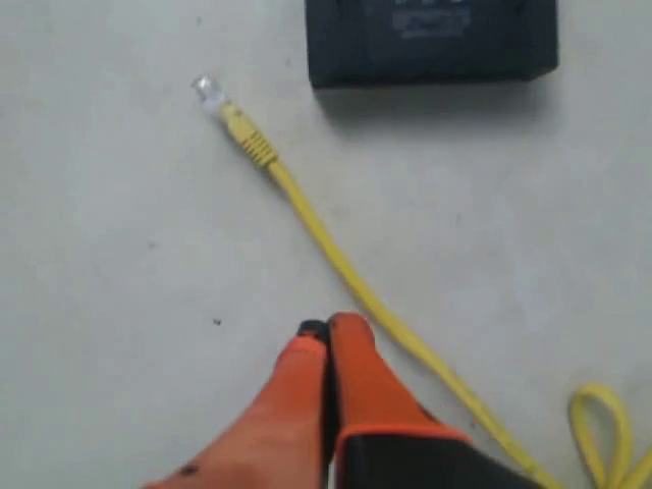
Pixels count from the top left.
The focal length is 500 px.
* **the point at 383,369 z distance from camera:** 9.2 centimetres
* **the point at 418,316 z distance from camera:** 19.9 centimetres
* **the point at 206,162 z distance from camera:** 19.7 centimetres
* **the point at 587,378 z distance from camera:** 20.2 centimetres
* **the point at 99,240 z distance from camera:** 20.2 centimetres
